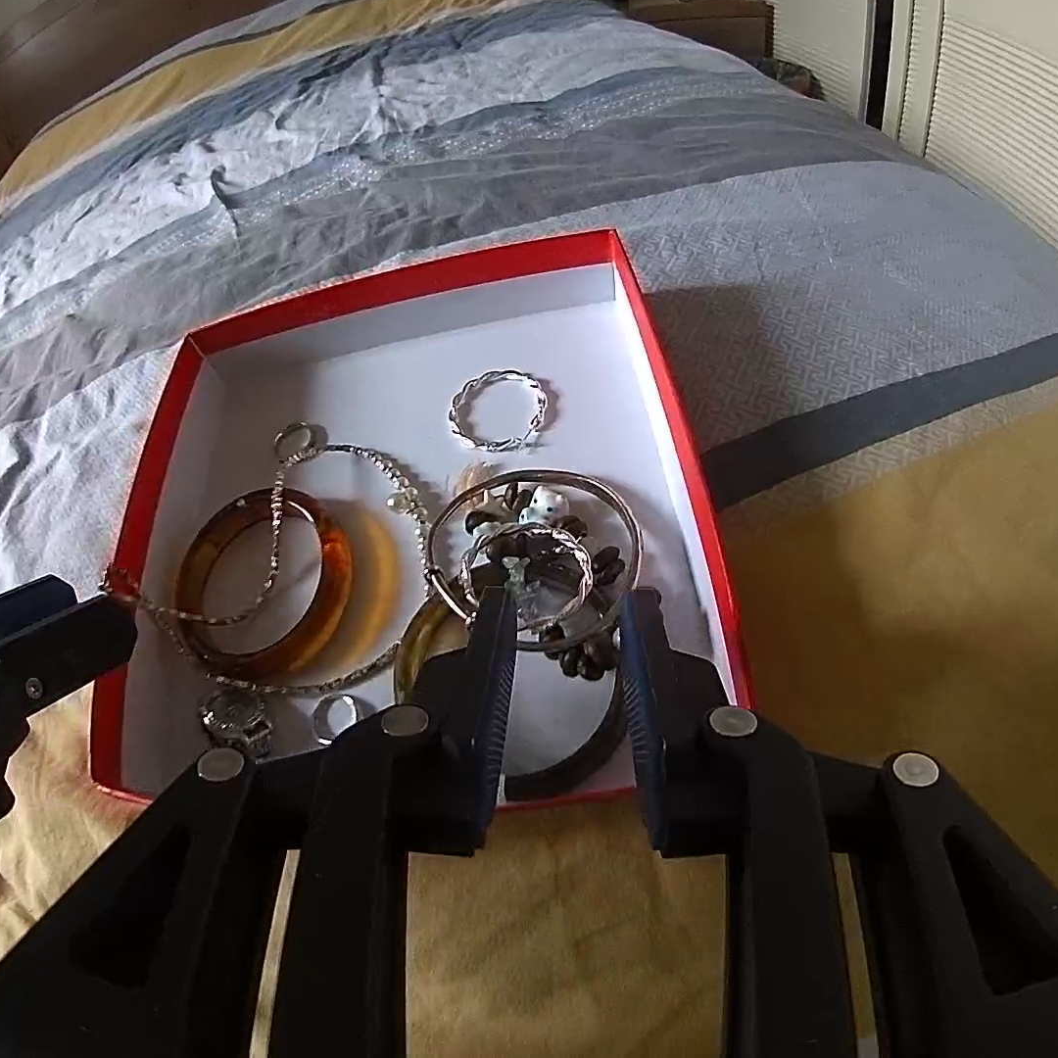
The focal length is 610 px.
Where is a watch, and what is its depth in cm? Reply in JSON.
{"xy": [235, 719], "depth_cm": 16.6}
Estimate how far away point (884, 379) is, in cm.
21.9
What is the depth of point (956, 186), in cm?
32.9
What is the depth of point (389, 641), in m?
0.18
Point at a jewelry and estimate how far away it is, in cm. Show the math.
Pixel: (474, 388)
Endpoints: (448, 411), (546, 411)
Size in the image = 546 - 448 = 98 px
True size ~ 4.0 cm
Distance from the camera = focal length * true size / size in the image = 610 * 4.0 / 98 = 24.9 cm
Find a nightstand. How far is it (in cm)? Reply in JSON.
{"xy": [725, 21], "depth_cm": 123.1}
